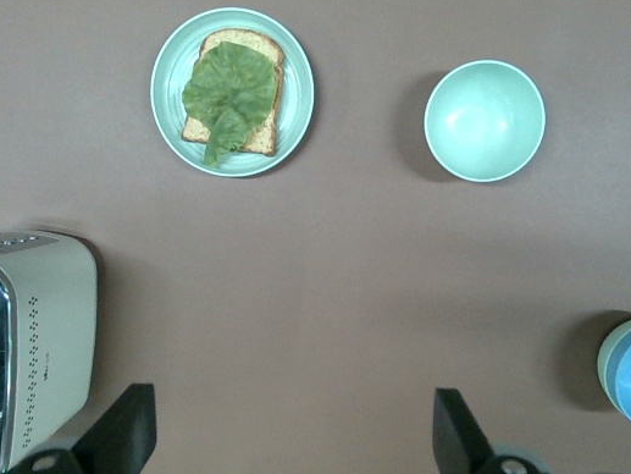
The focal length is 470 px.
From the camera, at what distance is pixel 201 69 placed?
56.4 cm

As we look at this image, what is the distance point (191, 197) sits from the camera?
0.61 meters

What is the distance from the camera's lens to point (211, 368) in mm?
639

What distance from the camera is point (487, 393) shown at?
0.62 metres

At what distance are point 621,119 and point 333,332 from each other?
1.461ft

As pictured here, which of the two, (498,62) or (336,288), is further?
(336,288)

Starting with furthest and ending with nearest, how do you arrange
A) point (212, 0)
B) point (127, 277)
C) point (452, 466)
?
point (127, 277)
point (212, 0)
point (452, 466)

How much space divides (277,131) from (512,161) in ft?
0.92

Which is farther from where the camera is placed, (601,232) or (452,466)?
(601,232)

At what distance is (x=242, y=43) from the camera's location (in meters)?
0.56

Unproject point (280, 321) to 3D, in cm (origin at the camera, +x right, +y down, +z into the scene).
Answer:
(-4.6, 11.2, 62.5)

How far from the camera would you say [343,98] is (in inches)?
22.99

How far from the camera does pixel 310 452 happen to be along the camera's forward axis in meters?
0.65

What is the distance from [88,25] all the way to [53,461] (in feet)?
2.04

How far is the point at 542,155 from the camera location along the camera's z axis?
57.6 cm

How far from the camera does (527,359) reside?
60.9 cm

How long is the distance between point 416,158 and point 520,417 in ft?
1.21

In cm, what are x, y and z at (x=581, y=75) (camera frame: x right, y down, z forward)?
(32.3, -19.6, 56.2)

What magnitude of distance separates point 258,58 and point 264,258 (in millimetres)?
246

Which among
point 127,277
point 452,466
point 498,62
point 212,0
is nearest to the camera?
point 452,466

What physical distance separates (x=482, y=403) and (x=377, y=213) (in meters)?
0.29

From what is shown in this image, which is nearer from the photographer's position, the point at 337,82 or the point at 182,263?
the point at 337,82

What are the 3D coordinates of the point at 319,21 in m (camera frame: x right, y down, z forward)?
(0.005, -0.263, 0.574)
